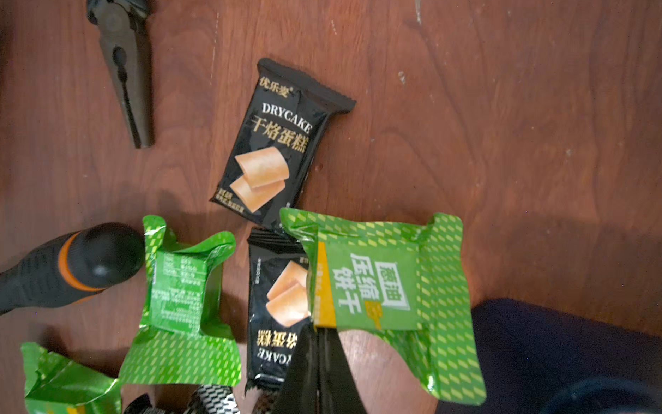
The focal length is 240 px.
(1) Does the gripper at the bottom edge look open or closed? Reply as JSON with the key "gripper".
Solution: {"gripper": "closed"}
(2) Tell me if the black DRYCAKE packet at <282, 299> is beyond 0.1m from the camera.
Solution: Yes
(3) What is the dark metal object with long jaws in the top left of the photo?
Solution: It looks like a pair of pliers.
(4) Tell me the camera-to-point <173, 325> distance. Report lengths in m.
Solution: About 0.130m
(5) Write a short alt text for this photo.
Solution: Several wrapped snacks and a couple of hand tools lie on a reddish-brown wooden table.
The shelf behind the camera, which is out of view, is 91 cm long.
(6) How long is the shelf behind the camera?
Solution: 91 cm
